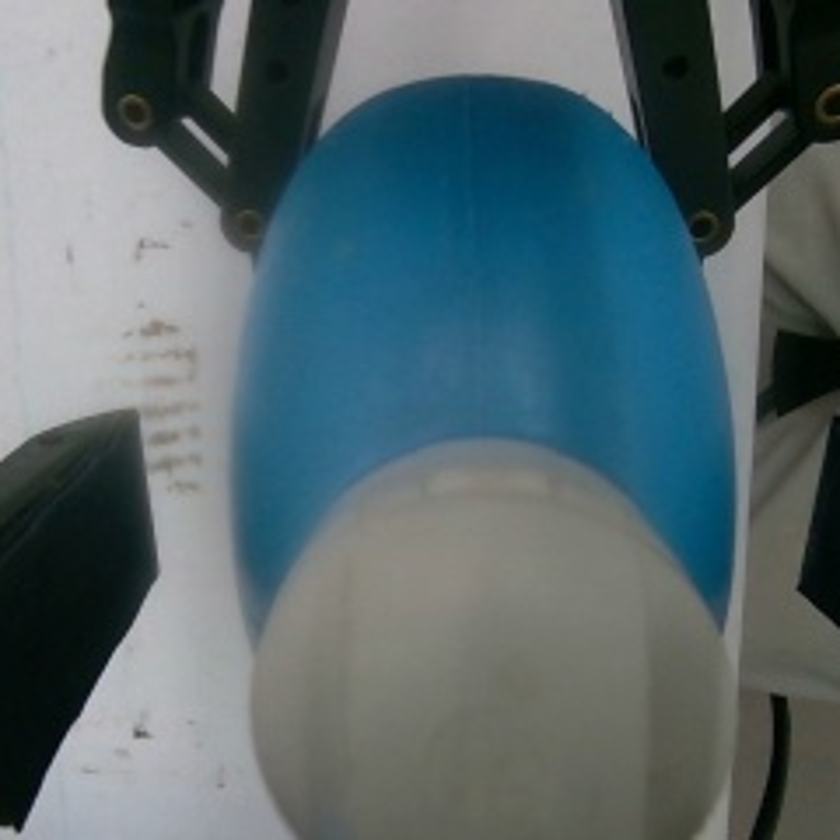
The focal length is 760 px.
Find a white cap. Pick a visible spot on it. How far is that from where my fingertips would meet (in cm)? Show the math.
Where the fingertips would meet: pixel (468, 471), depth ≈ 11.4 cm
White cap: pixel (491, 673), depth ≈ 4.1 cm
Ahead = object depth - fingertip depth = 4.1 - 11.4 = -7.3 cm
Right of the fingertips ≈ -0.5 cm
Down from the fingertips ≈ 0.6 cm
Total distance = √(ahead² + right² + down²) = √((-7.3)² + (-0.5)² + 0.6²) = 7.3 cm
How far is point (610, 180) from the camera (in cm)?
6.4
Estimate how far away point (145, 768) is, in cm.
34.1
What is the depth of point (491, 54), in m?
0.28
